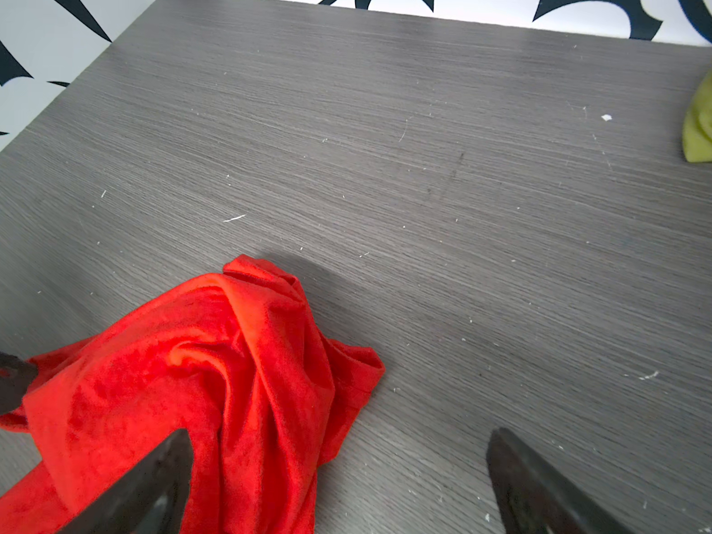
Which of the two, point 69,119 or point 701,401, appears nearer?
point 701,401

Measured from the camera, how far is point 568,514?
0.207ft

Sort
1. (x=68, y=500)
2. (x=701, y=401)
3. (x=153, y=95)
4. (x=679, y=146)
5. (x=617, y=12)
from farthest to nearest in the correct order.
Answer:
(x=153, y=95) > (x=617, y=12) > (x=679, y=146) > (x=701, y=401) > (x=68, y=500)

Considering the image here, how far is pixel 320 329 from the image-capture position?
24.2 cm

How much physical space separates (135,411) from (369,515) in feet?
0.492

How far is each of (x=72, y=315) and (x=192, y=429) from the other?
0.236 meters

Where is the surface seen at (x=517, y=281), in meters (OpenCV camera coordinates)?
(0.122, 0.010, 0.236)

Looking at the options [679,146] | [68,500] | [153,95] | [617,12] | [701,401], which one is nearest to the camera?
[68,500]

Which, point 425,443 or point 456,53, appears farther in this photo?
point 456,53

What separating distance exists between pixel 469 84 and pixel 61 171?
0.512 m

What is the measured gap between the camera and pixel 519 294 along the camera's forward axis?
0.760ft

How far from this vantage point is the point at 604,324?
0.215 metres

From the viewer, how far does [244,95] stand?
0.386m

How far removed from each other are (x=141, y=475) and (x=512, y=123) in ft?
1.162

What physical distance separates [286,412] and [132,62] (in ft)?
1.913

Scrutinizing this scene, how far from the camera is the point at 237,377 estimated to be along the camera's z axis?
0.525ft

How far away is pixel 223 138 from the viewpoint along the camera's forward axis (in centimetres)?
35.7

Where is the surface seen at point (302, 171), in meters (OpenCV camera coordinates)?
(-0.057, -0.093, 0.315)

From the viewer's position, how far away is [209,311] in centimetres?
18.3

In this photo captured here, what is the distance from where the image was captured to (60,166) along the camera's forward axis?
15.20 inches

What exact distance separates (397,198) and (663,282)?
200mm

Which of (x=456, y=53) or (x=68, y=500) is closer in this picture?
(x=68, y=500)

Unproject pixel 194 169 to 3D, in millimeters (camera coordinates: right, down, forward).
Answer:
(-186, -105, 342)
